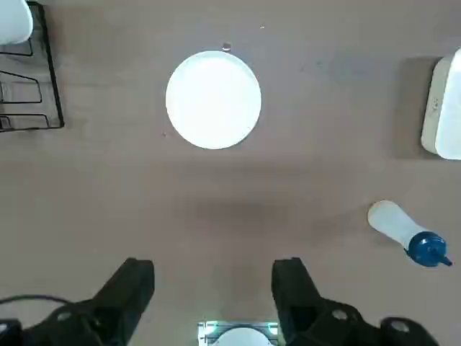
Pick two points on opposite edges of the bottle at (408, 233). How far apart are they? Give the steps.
Actual size ≈ 18.0 cm
Edge pixels: (373, 205), (448, 265)
Size in pixels = sqrt((448 - 373)^2 + (265 - 205)^2) = 96 px
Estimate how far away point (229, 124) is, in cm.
56.1
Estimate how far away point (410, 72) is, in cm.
54.2
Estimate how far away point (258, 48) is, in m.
0.533
